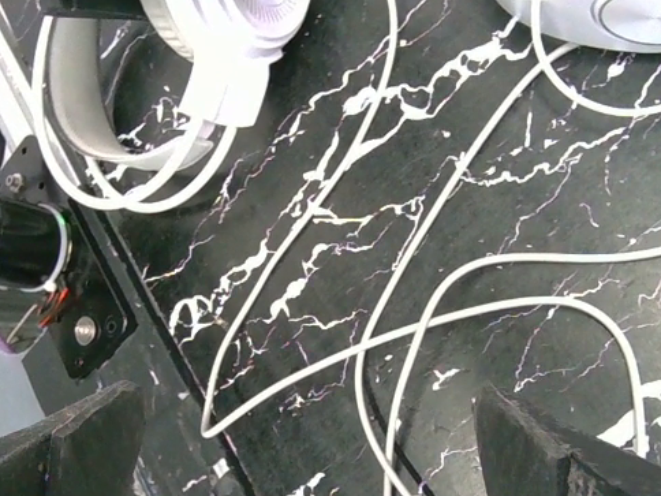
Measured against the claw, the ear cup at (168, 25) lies left.
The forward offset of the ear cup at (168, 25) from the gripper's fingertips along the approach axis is 0.23 meters.
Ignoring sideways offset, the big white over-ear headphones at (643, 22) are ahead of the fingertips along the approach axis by 0.16 meters.
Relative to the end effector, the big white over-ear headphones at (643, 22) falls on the right.
